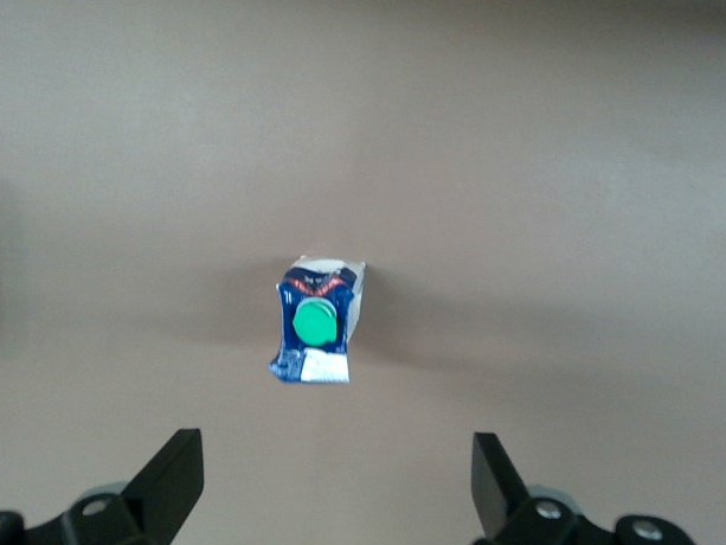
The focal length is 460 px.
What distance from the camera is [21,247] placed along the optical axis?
540mm

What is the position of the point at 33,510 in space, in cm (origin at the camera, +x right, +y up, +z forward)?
(-42.8, -30.9, 59.7)

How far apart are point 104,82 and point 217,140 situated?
137mm

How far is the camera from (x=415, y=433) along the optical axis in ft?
1.860

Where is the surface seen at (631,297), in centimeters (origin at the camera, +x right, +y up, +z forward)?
(31.8, -3.0, 53.2)

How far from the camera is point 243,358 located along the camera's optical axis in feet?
1.825

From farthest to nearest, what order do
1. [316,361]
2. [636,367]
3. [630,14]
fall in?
1. [636,367]
2. [630,14]
3. [316,361]

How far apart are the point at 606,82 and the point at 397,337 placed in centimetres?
36.8

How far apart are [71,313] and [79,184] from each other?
15.4 centimetres

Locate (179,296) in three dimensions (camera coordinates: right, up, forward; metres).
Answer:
(-0.217, -0.029, 0.545)

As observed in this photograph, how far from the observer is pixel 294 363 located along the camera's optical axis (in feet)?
1.192

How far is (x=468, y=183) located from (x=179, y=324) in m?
0.377

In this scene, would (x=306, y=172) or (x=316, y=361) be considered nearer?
(x=316, y=361)

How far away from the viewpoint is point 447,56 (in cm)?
49.4

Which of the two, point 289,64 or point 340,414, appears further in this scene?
point 340,414

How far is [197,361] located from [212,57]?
0.350 meters

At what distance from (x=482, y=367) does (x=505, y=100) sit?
0.309 m

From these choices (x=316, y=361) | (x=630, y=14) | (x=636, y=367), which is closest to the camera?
(x=316, y=361)

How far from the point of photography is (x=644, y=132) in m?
0.501

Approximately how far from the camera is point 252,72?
0.502 m

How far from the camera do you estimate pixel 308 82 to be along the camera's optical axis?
0.502 meters

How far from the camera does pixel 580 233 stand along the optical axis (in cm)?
52.2
